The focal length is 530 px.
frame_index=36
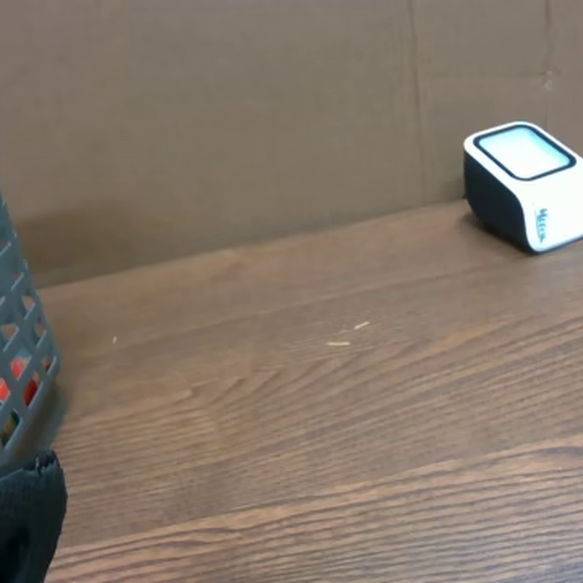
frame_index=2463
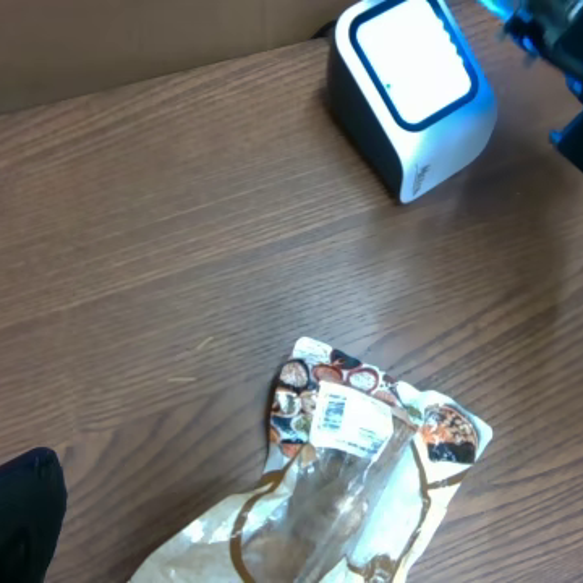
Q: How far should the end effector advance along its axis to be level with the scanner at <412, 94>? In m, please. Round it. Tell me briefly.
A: 0.30m along the approach axis.
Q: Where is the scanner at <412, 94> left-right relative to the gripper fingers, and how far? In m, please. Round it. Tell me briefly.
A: Maybe 0.05m to the right.
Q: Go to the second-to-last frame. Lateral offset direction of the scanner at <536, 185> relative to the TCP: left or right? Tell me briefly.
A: Going by the photo, right.
